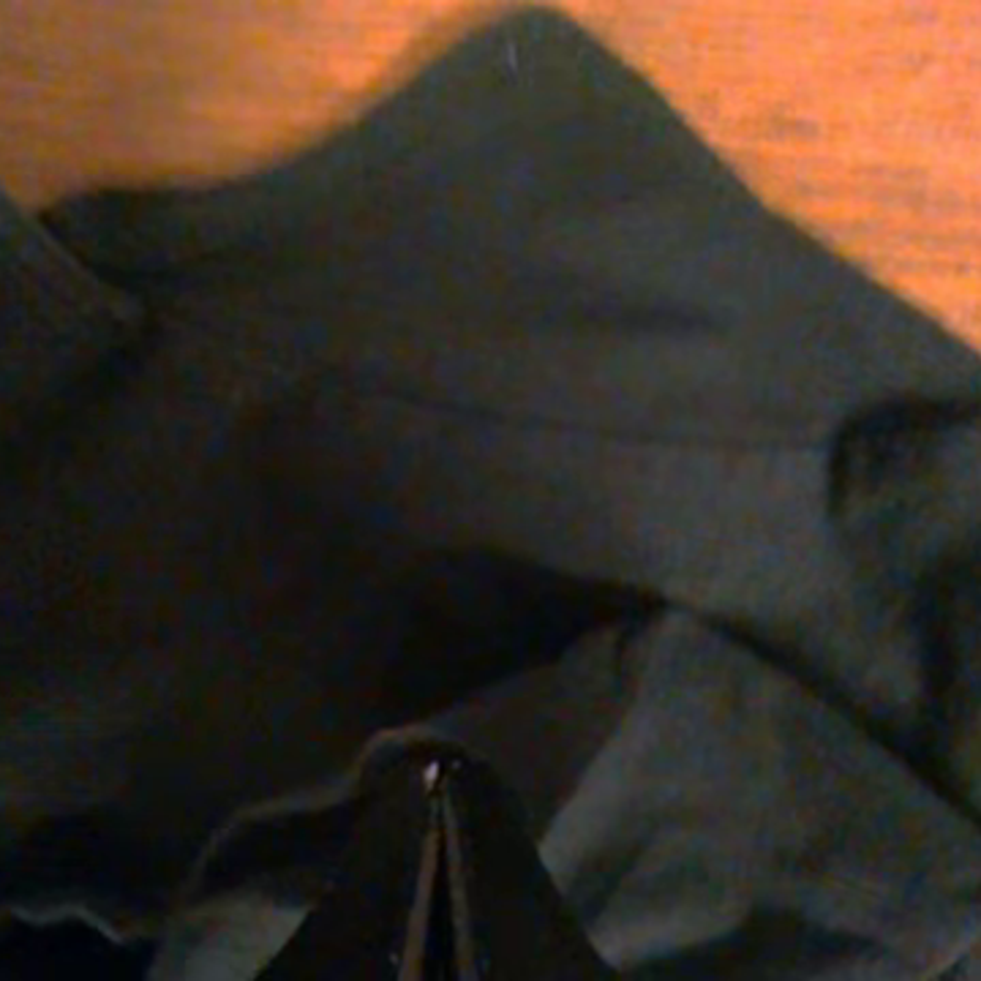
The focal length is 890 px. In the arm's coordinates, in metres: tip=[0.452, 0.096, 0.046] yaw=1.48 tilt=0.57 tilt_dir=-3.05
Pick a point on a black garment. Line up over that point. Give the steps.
Black garment: at (148, 500)
Spot straight below the gripper: (473, 744)
Offset right in the picture: about -0.059 m
Offset up in the picture: about 0.041 m
Picture right, in the arm's axes = (cos(yaw), sin(yaw)) = (cos(1.48), sin(1.48)) = (0.091, 0.996)
Picture up, in the arm's axes = (-sin(yaw), cos(yaw)) = (-0.996, 0.091)
Move = offset right * picture right + offset up * picture up = -0.059 * (0.091, 0.996) + 0.041 * (-0.996, 0.091) = (-0.046, -0.055) m
Target = tip + move = (0.452, 0.096) + (-0.046, -0.055) = (0.406, 0.041) m
Length of the move = sqrt((-0.046)^2 + (-0.055)^2) = 0.072 m
Lined up before the move (within 0.02 m)? 0.072 >= 0.02, so no
